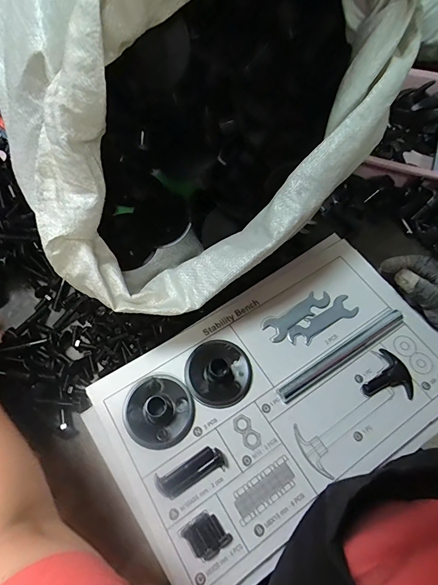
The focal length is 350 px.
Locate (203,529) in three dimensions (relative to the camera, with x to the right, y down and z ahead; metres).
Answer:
(-0.014, 0.214, 0.313)

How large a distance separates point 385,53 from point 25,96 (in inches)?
13.08

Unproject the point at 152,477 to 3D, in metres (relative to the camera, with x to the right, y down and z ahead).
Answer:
(-0.065, 0.179, 0.336)

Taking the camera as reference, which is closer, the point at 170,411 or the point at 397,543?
the point at 397,543

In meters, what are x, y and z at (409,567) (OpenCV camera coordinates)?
(0.113, 0.162, 0.206)

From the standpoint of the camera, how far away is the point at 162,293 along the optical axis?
1.189ft

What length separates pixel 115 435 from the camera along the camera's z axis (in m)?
0.35

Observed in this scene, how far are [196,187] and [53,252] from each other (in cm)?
17.2

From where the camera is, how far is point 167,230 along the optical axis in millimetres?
415

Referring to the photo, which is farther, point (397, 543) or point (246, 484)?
point (246, 484)

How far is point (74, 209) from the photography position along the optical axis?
0.30 m

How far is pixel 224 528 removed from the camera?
320mm

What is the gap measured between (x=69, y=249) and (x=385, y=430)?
0.36 metres

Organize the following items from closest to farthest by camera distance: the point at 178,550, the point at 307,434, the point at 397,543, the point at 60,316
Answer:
the point at 397,543, the point at 178,550, the point at 307,434, the point at 60,316

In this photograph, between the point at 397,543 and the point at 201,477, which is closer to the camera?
the point at 397,543

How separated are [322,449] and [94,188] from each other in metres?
0.33

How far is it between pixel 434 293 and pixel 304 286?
0.14 meters

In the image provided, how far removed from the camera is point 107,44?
0.898 feet

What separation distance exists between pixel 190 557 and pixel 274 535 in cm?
7.8

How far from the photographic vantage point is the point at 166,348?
397 millimetres

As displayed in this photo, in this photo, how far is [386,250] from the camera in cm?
49.7

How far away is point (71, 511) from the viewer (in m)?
0.35

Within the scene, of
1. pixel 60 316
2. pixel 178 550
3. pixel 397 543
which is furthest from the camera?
pixel 60 316
